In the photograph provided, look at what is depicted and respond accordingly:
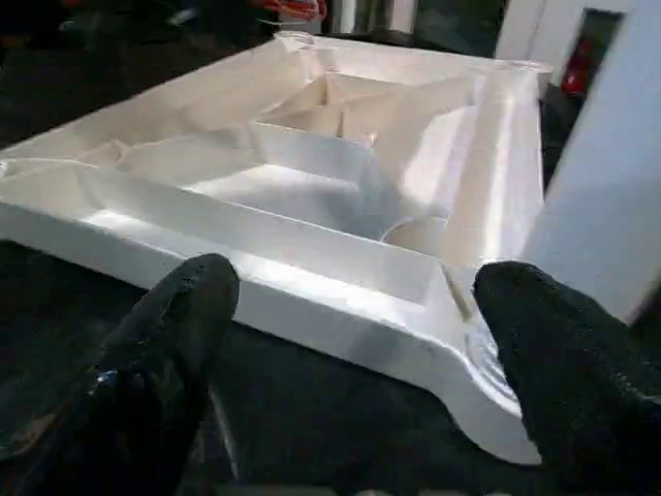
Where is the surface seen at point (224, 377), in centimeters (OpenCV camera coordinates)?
(-5.1, 6.0, 19.5)

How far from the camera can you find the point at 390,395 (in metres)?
0.19

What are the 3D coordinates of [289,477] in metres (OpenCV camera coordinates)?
(-0.016, 0.089, 0.159)

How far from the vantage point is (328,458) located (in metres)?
0.17

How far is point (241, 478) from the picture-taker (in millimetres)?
158

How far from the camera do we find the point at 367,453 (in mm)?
168

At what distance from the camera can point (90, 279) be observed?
244mm

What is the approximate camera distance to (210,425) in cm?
17.6

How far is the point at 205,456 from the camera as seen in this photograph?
0.541 feet

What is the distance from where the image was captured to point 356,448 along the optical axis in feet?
0.56
